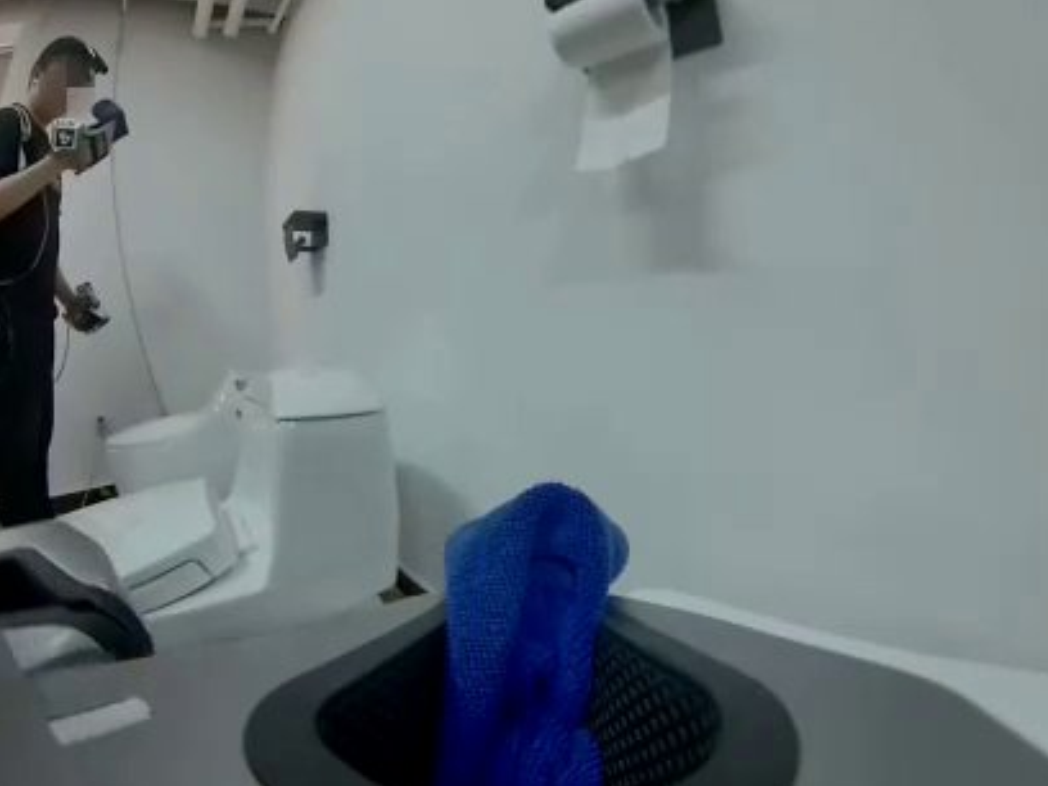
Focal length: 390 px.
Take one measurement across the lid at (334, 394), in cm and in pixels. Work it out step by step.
Physical size ~ 15.7 cm
Edge pixels: (270, 394), (376, 394)
Size in pixels = 376 - 270 = 106 px
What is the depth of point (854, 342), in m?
0.283
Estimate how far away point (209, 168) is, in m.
1.552
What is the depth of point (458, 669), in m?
0.076
